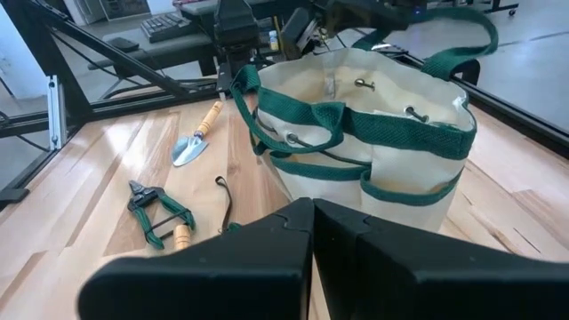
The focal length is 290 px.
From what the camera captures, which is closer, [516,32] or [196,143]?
[196,143]

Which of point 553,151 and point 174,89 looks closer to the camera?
point 553,151

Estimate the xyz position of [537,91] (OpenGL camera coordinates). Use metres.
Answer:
(1.923, 0.539, -2.179)

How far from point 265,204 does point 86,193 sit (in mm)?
270

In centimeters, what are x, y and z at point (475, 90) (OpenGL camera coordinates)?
(31.9, 12.0, -48.0)

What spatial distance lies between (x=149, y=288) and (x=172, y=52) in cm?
96.1

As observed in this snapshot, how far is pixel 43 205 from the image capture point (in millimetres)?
397

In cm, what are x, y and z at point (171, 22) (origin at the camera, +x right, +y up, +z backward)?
(-39.0, 47.6, -98.0)

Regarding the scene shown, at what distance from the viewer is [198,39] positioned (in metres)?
0.892

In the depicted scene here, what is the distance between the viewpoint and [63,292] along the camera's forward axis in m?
0.277

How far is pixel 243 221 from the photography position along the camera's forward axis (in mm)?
323

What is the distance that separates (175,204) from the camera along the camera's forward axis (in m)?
0.341

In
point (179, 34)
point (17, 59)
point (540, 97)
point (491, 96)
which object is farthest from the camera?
point (17, 59)

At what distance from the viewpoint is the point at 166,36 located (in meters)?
0.929

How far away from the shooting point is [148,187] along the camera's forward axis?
40.2 cm

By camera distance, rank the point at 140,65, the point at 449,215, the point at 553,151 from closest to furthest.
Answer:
the point at 449,215 → the point at 553,151 → the point at 140,65

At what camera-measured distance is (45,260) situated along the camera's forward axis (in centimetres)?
31.4

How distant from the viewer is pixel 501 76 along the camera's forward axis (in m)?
2.446

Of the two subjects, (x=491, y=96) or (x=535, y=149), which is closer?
(x=535, y=149)

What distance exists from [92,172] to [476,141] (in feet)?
1.864

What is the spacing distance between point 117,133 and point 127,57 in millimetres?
162

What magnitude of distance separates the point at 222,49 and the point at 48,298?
0.503 m

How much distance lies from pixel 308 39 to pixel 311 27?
12 mm
